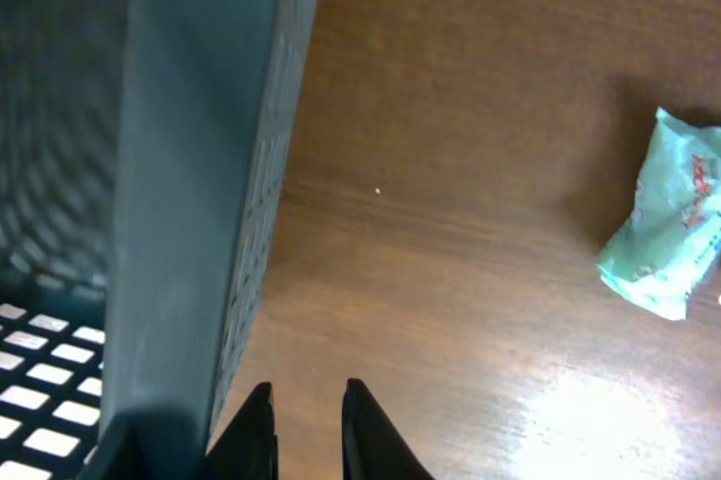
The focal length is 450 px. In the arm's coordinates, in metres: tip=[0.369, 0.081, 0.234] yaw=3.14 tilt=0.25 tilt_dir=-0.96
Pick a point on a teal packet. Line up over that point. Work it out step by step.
Teal packet: at (662, 250)
Going straight down, the gripper lands at: (361, 212)
Error right in the image ~ 0.179 m
Error up in the image ~ -0.009 m
Image right, in the arm's axes = (cos(yaw), sin(yaw)) = (cos(3.14), sin(3.14)) = (-1.000, 0.002)
Image up, in the arm's axes = (-sin(yaw), cos(yaw)) = (-0.002, -1.000)
Move = error right * image right + error up * image up = 0.179 * (-1.000, 0.002) + (-0.009) * (-0.002, -1.000) = (-0.179, 0.009) m
Target = tip + move = (0.369, 0.081) + (-0.179, 0.009) = (0.190, 0.090) m
Length of the move = sqrt((-0.179)**2 + 0.009**2) = 0.179 m
Lined up already (within 0.02 m)? 0.179 >= 0.02, so no
